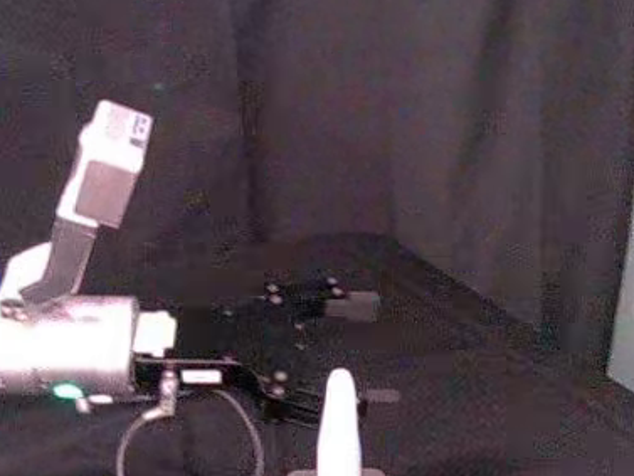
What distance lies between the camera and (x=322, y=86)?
0.819 meters

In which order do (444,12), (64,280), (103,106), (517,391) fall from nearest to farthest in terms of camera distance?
1. (103,106)
2. (64,280)
3. (517,391)
4. (444,12)

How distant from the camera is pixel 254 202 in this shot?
0.863 m

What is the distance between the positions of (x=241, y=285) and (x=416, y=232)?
0.921 feet

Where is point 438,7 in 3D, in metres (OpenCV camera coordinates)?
(0.145, -0.277, 0.803)

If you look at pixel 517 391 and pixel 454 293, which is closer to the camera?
pixel 517 391

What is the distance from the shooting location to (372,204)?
0.905 meters

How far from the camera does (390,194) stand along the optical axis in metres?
0.903

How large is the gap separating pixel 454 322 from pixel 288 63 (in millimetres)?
364

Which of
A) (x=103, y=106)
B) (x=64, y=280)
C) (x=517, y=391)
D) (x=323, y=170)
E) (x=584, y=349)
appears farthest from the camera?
(x=584, y=349)

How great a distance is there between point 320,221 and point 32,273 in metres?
0.587

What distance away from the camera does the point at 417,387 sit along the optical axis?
0.559 meters

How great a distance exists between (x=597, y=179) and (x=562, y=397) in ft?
1.323

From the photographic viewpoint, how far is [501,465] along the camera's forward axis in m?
0.469

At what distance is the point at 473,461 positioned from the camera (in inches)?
18.54

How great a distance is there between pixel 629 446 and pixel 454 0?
0.543 metres

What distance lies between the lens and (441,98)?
84.8 centimetres

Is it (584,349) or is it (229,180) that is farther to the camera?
(584,349)

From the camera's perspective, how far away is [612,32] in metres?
0.794

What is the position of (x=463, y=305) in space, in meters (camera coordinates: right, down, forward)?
(0.153, 0.071, 0.702)

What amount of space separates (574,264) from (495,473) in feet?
1.657

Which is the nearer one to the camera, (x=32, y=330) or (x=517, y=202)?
(x=32, y=330)

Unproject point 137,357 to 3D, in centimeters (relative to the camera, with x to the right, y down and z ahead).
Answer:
(-10.1, 6.7, 36.8)
